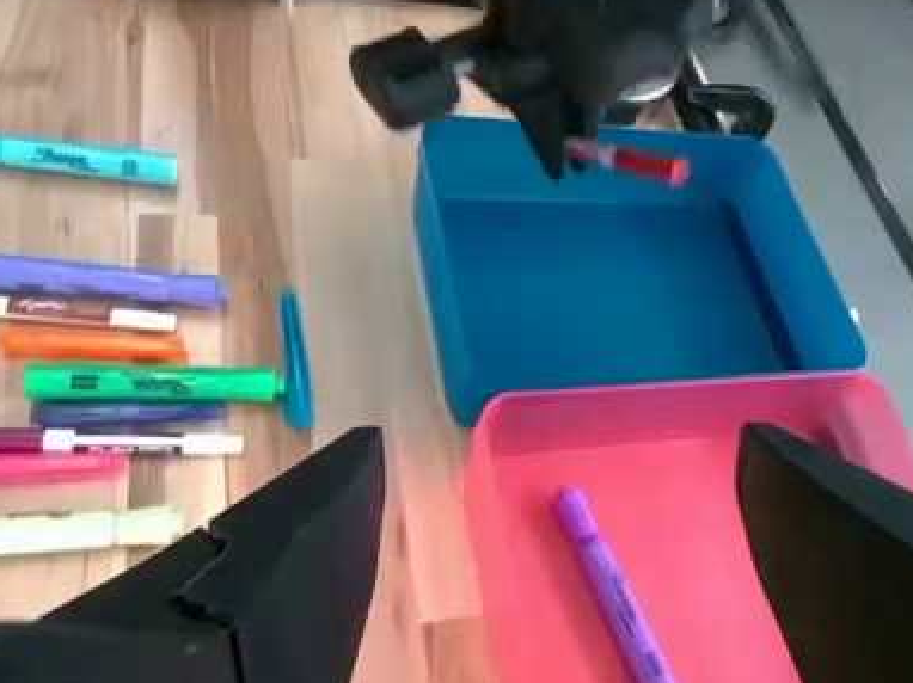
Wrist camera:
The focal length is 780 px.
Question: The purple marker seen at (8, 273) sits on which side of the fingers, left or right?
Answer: Confirmed: left.

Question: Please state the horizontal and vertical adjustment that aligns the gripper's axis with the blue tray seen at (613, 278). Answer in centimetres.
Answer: The sideways and vertical offset from the gripper's axis to the blue tray seen at (613, 278) is 6.6 centimetres to the right and 10.2 centimetres down.

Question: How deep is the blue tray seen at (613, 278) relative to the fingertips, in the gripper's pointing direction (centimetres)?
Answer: Around 40.8 centimetres forward.

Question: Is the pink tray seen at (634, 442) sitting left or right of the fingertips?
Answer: Right.

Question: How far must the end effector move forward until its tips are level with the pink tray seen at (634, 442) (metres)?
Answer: Estimated 0.311 metres.

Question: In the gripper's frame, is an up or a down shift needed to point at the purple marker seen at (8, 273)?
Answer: In the gripper frame, pointing straight at the purple marker seen at (8, 273) requires the gripper to move down.

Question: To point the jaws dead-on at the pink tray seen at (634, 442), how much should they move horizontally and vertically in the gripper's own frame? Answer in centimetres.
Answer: The in-plane displacement from the gripper axis to the pink tray seen at (634, 442) amounts to 7.0 centimetres to the right and 17.4 centimetres down.

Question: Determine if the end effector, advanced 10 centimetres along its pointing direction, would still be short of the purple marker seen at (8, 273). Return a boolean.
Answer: True

